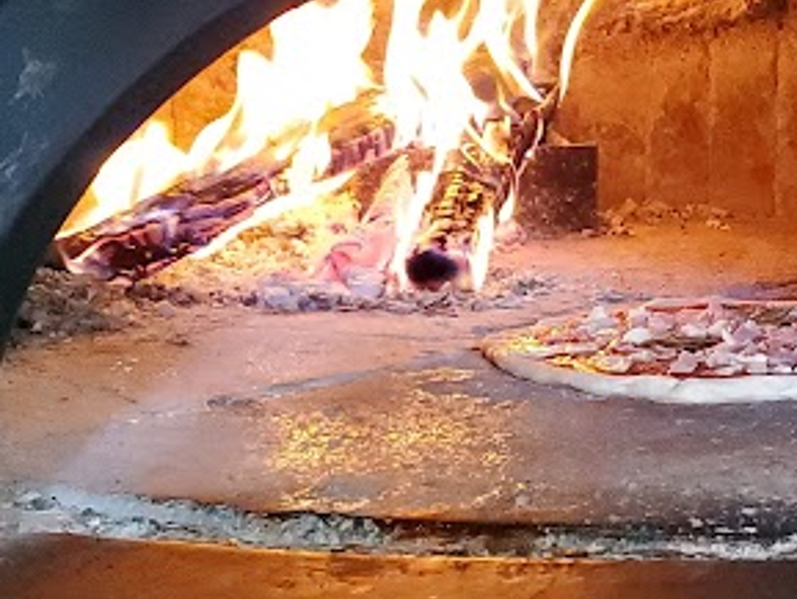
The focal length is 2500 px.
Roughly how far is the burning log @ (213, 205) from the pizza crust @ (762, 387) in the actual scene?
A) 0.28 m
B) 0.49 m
B) 0.49 m
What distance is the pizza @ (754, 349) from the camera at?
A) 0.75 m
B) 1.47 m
B) 1.47 m
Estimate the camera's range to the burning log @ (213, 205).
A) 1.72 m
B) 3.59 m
A) 1.72 m
